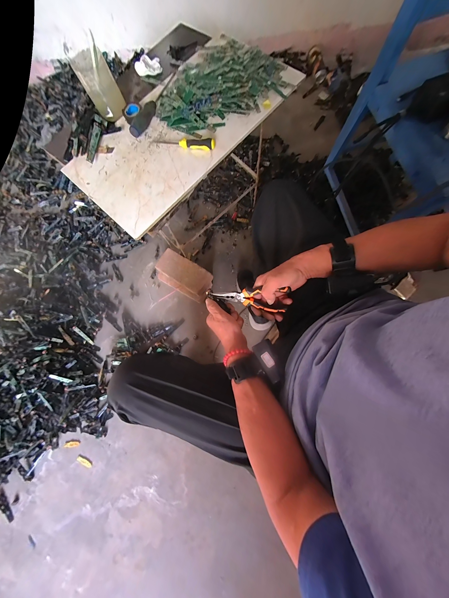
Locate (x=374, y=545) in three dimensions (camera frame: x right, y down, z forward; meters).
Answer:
(0.119, 0.196, 0.160)

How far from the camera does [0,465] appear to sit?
0.700 m

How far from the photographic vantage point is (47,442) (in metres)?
0.738

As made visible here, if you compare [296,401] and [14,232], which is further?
[14,232]

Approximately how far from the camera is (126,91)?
54.6 cm

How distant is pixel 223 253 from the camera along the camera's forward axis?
904 millimetres

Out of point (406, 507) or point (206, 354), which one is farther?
point (206, 354)

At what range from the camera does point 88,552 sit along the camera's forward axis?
680 millimetres

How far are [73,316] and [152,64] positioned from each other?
2.877 feet

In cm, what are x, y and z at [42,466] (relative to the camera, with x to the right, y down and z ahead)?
(-66.2, 61.1, 73.4)

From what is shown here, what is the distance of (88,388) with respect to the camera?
77.2 cm

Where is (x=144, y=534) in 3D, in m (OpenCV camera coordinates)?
(-0.268, 0.790, 0.676)

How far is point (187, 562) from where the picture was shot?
66.4 centimetres

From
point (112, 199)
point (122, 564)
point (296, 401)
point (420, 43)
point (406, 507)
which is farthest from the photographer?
point (420, 43)

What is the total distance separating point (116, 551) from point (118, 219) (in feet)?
3.458

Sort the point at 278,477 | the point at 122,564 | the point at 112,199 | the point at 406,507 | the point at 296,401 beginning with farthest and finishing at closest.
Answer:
the point at 122,564, the point at 112,199, the point at 296,401, the point at 278,477, the point at 406,507

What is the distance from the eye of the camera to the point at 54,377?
72.6 centimetres

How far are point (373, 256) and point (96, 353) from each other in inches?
37.97

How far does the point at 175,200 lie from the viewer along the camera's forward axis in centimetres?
46.0

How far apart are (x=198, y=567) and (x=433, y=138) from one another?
136.3cm

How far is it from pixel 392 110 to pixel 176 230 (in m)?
0.780

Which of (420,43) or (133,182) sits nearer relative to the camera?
(133,182)

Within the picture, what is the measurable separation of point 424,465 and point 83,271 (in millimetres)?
1069
